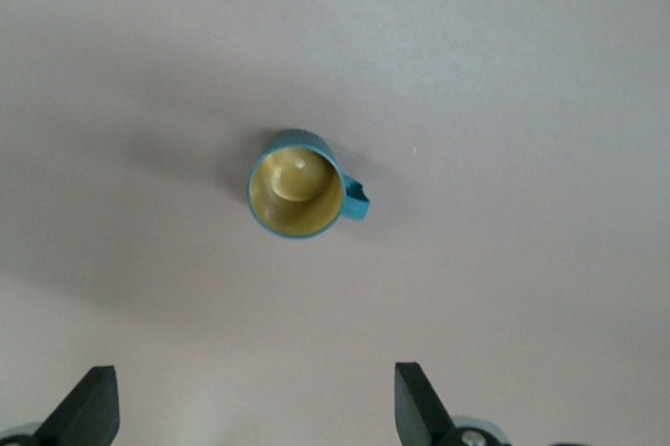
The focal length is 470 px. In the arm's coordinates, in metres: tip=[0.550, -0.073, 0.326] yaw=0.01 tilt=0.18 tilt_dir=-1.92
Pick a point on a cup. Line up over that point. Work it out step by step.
Cup: pixel (299, 192)
Going straight down, the gripper lands at: (293, 170)
Error right in the image ≈ 0.006 m
Error up in the image ≈ -0.023 m
Image right, in the arm's axes = (cos(yaw), sin(yaw)) = (cos(0.01), sin(0.01)) = (1.000, 0.010)
Image up, in the arm's axes = (-sin(yaw), cos(yaw)) = (-0.010, 1.000)
Move = error right · image right + error up · image up = 0.006 · (1.000, 0.010) + (-0.023) · (-0.010, 1.000) = (0.006, -0.023) m
New position = tip + move = (0.550, -0.073) + (0.006, -0.023) = (0.556, -0.096) m
Distance to move = √(0.006² + (-0.023)²) = 0.024 m
Lined up before the move (within 0.02 m)? 0.024 ≥ 0.02, so no
